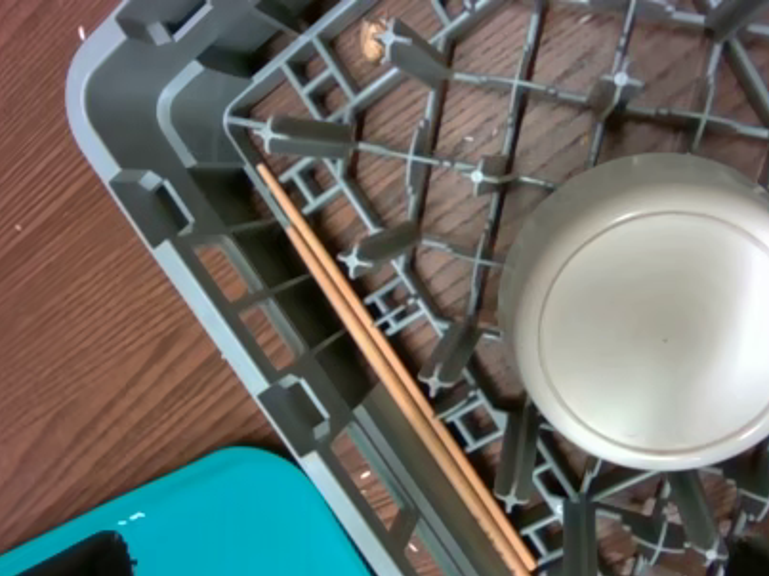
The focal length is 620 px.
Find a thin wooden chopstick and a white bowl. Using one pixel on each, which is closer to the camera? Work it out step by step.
Thin wooden chopstick: pixel (374, 344), depth ≈ 30.5 cm
White bowl: pixel (663, 306), depth ≈ 19.8 cm
Compare the depths: 19.8 < 30.5
Answer: white bowl
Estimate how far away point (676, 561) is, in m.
0.314
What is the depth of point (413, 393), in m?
0.305
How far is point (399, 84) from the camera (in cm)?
28.8
